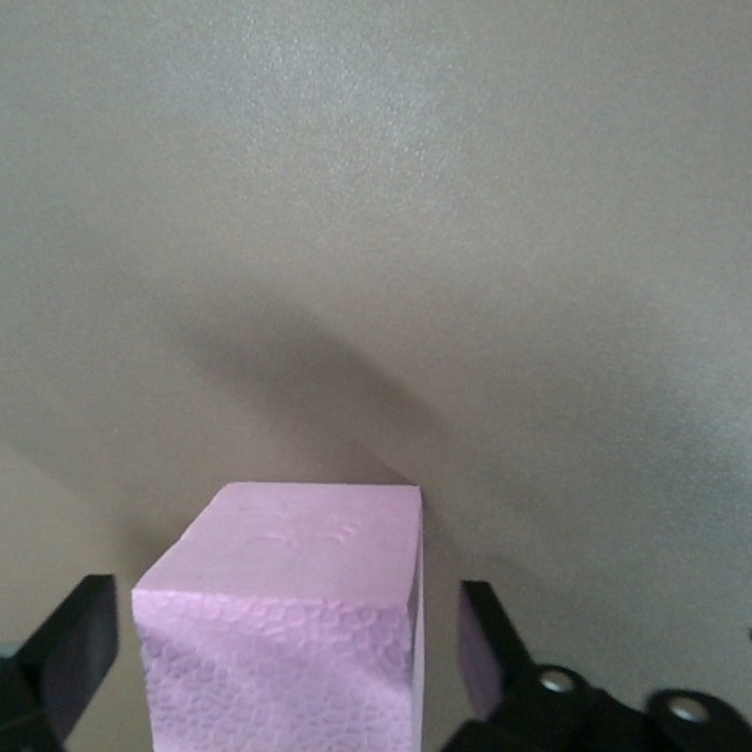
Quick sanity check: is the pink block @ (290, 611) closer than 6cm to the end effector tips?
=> yes
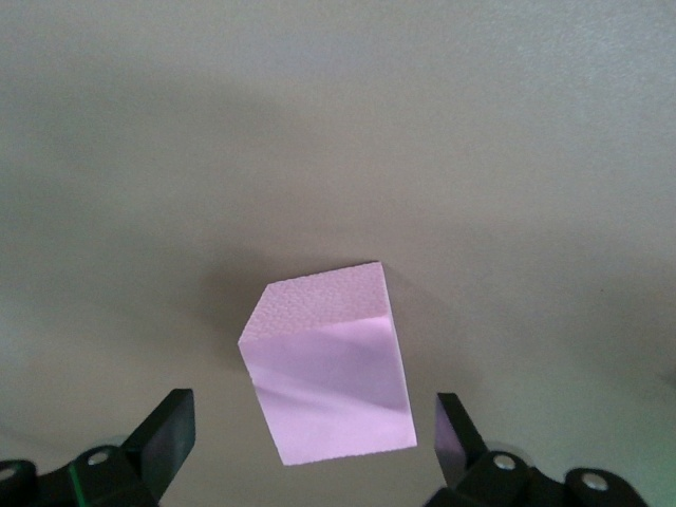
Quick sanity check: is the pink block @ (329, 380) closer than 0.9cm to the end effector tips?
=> no
